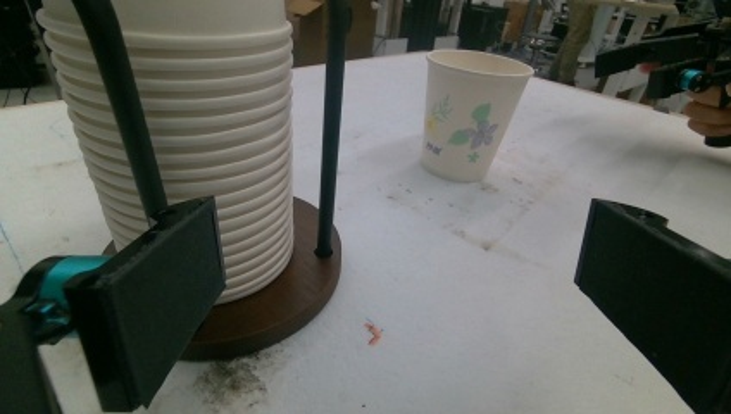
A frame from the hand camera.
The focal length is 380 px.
Query: Hey, which is nearer the camera, pixel [361, 249] or pixel [250, 363]? Return JSON.
Result: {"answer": "pixel [250, 363]"}
Query: Can you measure pixel [361, 249] to pixel [250, 363] (cm)? Return JSON.
Result: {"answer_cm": 8.2}
Query: What's the camera's distance to pixel [578, 223] (cm)? Return JSON.
Result: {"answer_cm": 24.6}
Query: distance from camera to pixel [85, 23] (cm)? Return JSON.
Result: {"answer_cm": 7.8}
Query: What's the 3D distance pixel [368, 269] to pixel [488, 338] (cm)? Return JSON.
Result: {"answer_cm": 6.4}
Query: What distance is pixel [368, 269] from the camera at (cm)? Return JSON.
Result: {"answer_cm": 18.9}
